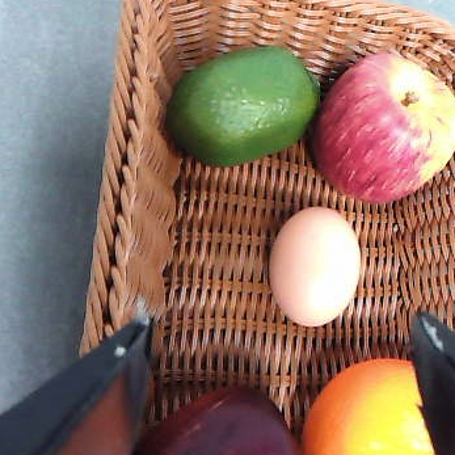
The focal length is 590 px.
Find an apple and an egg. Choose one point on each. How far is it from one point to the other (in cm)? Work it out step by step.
Apple: pixel (386, 134), depth ≈ 28.0 cm
Egg: pixel (314, 262), depth ≈ 27.7 cm
Gap in the image plane ≈ 6.9 cm
Depth gap = 28.0 - 27.7 = 0.3 cm
Total distance = √(gap in the image plane² + depth gap²) = √(6.9² + 0.3²) = 6.9 cm
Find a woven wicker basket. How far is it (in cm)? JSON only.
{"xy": [185, 228], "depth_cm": 29.9}
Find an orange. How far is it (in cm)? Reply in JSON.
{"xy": [369, 453], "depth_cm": 23.4}
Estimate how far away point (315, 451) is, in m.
0.246
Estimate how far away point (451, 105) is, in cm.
30.2
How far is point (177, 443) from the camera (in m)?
0.216
